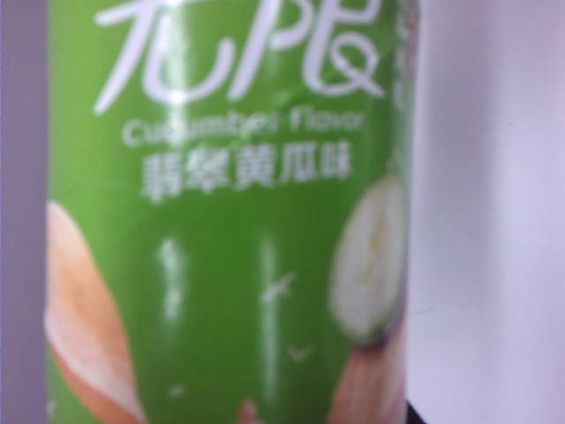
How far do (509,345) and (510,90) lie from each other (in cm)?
15.2

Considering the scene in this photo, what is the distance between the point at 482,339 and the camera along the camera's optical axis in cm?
24.1

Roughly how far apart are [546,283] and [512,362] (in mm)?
49

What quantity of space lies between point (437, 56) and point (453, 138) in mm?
59

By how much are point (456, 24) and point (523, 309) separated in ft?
0.608

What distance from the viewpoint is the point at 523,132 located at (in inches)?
9.45

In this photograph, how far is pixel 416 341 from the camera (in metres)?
0.260

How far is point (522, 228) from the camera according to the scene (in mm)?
236

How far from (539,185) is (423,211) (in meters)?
0.067

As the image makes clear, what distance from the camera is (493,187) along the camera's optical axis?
0.245 meters

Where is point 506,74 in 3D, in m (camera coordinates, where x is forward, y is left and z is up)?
(0.248, -0.133, 0.085)

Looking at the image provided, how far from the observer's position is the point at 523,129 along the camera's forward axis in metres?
0.240

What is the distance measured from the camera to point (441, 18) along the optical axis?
0.893 feet

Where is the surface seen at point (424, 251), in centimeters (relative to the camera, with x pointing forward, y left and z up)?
(26.3, -8.8, -2.5)

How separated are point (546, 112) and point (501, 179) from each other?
1.76 inches

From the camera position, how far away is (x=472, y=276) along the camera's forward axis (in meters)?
0.247

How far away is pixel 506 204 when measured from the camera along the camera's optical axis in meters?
0.241

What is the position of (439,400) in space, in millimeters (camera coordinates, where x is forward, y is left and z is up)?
(250, -92, -116)
